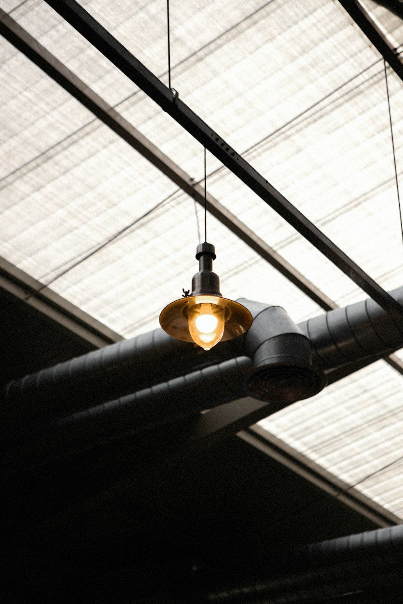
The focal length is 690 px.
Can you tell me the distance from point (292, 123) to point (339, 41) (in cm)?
125

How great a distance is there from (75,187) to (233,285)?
3.20 m

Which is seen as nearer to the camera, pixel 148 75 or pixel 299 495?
pixel 148 75

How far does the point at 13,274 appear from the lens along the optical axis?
10.9 metres

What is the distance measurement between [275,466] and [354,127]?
8.95 m

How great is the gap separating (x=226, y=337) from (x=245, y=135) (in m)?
4.65

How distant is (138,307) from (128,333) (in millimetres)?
776

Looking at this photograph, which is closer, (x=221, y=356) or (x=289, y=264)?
(x=221, y=356)

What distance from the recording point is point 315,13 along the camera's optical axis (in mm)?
8621

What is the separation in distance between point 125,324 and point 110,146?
12.1ft

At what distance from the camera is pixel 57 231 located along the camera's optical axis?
1052 cm

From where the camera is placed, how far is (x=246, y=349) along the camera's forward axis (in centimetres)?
866

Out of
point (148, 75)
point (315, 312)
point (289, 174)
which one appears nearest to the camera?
point (148, 75)

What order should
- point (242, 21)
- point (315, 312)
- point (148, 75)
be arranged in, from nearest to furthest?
point (148, 75) < point (242, 21) < point (315, 312)

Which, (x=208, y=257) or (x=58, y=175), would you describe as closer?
(x=208, y=257)

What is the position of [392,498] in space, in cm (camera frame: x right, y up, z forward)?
(518, -532, 1860)

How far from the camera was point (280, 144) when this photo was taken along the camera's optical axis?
9.85 meters

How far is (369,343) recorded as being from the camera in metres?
9.02

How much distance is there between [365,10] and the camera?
8636mm

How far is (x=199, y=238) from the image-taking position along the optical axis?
34.9 ft

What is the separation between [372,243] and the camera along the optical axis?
1120 centimetres

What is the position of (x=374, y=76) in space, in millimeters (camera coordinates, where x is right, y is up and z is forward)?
(2349, 3074, 9370)

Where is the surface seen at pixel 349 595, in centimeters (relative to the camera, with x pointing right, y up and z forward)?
(388, -769, 1802)
